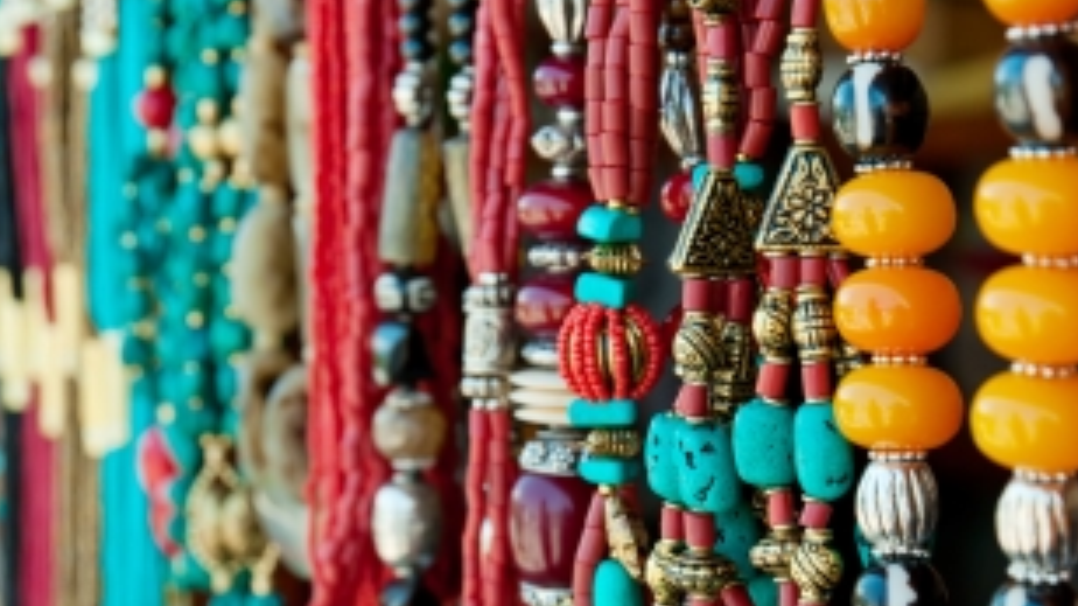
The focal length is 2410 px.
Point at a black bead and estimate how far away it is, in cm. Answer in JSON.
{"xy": [1048, 92], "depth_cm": 41.5}
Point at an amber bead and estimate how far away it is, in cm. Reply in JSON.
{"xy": [1051, 313], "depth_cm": 41.7}
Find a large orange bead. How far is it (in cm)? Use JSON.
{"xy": [1048, 204], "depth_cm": 41.6}
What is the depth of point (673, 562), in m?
0.480
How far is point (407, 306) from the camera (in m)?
0.560
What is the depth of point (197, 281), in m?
0.635
